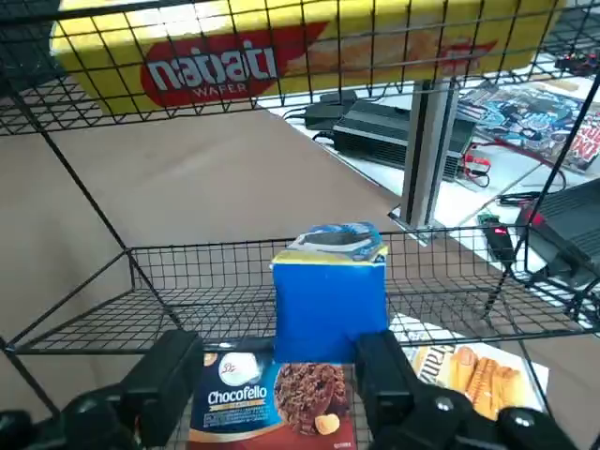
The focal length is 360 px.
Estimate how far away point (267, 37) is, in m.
0.137
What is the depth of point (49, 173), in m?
0.795
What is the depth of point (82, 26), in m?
0.136
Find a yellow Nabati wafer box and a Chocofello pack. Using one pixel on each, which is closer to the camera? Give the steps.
Yellow Nabati wafer box: at (281, 47), depth ≈ 14.1 cm
Chocofello pack: at (272, 398), depth ≈ 35.5 cm
Depths: 14.1 < 35.5
Answer: yellow Nabati wafer box
